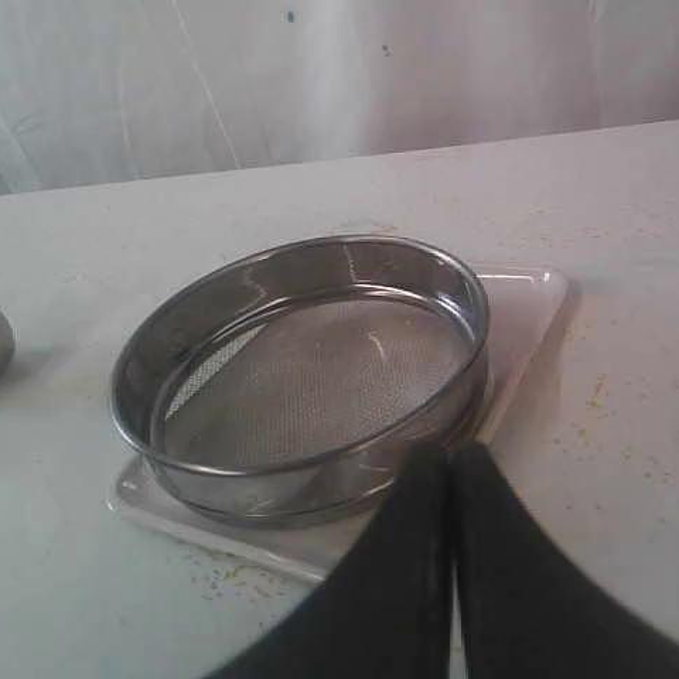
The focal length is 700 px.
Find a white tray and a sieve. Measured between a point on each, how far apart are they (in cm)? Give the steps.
White tray: pixel (525, 293), depth ≈ 46.7 cm
Sieve: pixel (276, 392), depth ≈ 42.4 cm
Difference across the image ≈ 16.8 cm
Depth difference = 46.7 - 42.4 = 4.3 cm
Straight-line distance = sqrt(difference across the image^2 + depth difference^2) = sqrt(16.8^2 + 4.3^2) = 17.3 cm
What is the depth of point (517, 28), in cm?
71.3
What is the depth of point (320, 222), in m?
0.631
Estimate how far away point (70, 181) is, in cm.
94.5
